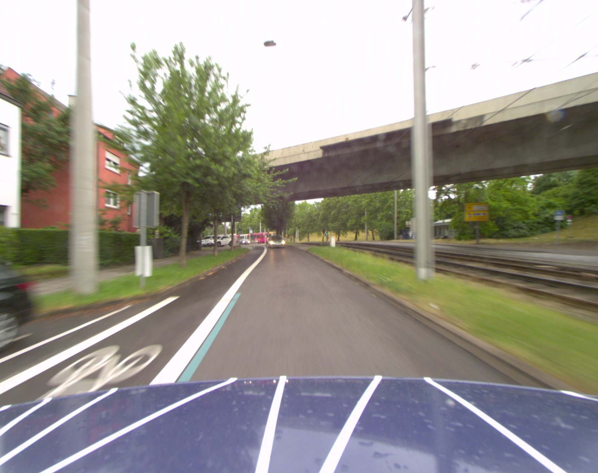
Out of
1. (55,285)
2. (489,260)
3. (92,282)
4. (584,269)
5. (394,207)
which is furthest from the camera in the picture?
(394,207)

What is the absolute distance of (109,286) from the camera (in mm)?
8529

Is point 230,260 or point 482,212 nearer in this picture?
point 230,260

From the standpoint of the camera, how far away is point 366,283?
27.3 feet

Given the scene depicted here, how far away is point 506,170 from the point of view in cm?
2275

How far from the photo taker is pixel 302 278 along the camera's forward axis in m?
10.7

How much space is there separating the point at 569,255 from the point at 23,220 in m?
37.3

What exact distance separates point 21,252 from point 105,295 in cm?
1036

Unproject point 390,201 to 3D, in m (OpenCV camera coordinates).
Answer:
(18.55, -7.18, 59.10)

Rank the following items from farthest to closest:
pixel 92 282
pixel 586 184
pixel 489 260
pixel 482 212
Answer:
pixel 586 184 > pixel 482 212 > pixel 489 260 > pixel 92 282

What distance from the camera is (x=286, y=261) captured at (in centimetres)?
1709

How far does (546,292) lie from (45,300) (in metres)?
12.6

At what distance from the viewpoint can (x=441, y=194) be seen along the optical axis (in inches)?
1767

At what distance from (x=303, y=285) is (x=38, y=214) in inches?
776

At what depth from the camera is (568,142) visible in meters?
20.3

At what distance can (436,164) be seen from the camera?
81.0ft

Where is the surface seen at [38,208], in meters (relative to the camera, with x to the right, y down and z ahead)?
(-14.80, -1.58, 15.11)

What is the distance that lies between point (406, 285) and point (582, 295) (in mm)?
3779

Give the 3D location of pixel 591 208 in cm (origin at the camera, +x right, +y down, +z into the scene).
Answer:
(4303, -416, 4433)

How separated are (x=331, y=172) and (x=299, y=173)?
11.8 feet

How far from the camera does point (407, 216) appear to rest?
56.8m

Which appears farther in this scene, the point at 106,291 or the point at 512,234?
the point at 512,234

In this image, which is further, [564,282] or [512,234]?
[512,234]
